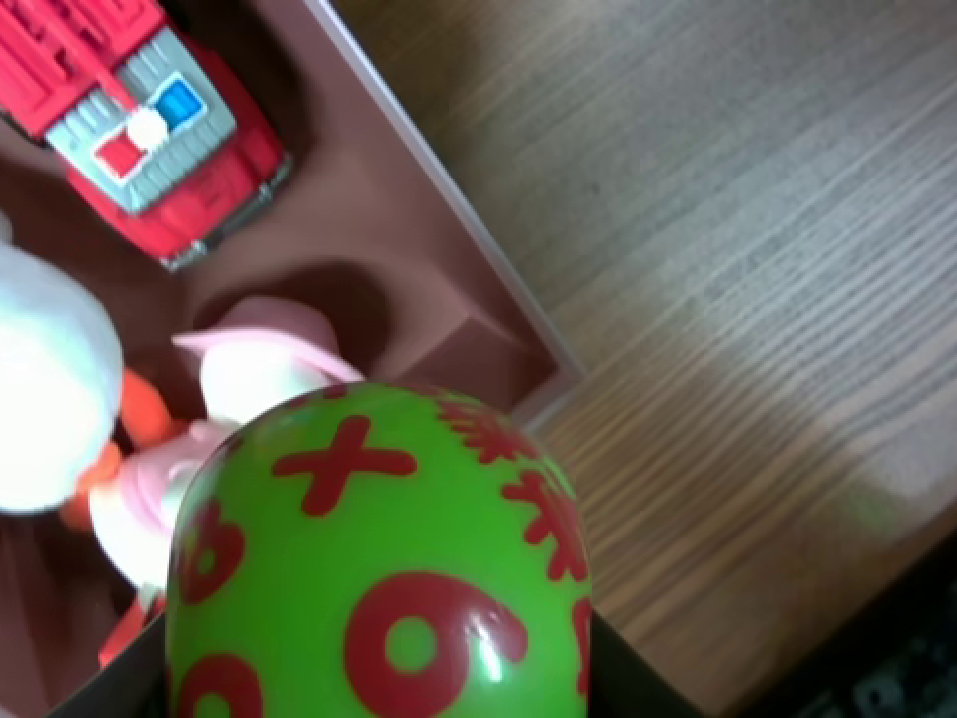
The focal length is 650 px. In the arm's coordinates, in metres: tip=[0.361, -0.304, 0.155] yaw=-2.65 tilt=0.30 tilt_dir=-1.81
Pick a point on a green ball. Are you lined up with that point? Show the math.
Green ball: pixel (377, 585)
Going straight down, the gripper lands at: (310, 379)
Offset right in the image ~ -0.006 m (as if seen from straight overhead; perspective puts the point's pixel right of the landing spot)
Offset up in the image ~ 0.021 m (as if seen from straight overhead; perspective puts the point's pixel below the landing spot)
Image right, in the arm's axes = (cos(yaw), sin(yaw)) = (cos(-2.65), sin(-2.65)) = (-0.882, -0.472)
Image up, in the arm's axes = (-sin(yaw), cos(yaw)) = (0.472, -0.882)
Move = offset right * image right + offset up * image up = -0.006 * (-0.882, -0.472) + 0.021 * (0.472, -0.882) = (0.015, -0.016) m
New position = tip + move = (0.361, -0.304) + (0.015, -0.016) = (0.376, -0.320) m
Distance to move = sqrt(0.015**2 + (-0.016)**2) = 0.022 m
Lined up (within 0.02 m)? 0.022 >= 0.02, so no
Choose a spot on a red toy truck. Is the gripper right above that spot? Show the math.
Red toy truck: pixel (108, 86)
Going straight down, the gripper lands at: (310, 379)
Offset right in the image ~ -0.048 m
Offset up in the image ~ 0.081 m
Image right, in the arm's axes = (cos(yaw), sin(yaw)) = (cos(-2.65), sin(-2.65)) = (-0.882, -0.472)
Image up, in the arm's axes = (-sin(yaw), cos(yaw)) = (0.472, -0.882)
Move = offset right * image right + offset up * image up = -0.048 * (-0.882, -0.472) + 0.081 * (0.472, -0.882) = (0.081, -0.049) m
New position = tip + move = (0.361, -0.304) + (0.081, -0.049) = (0.442, -0.353) m
Distance to move = sqrt(0.081**2 + (-0.049)**2) = 0.095 m
Lined up (within 0.02 m)? 0.095 >= 0.02, so no
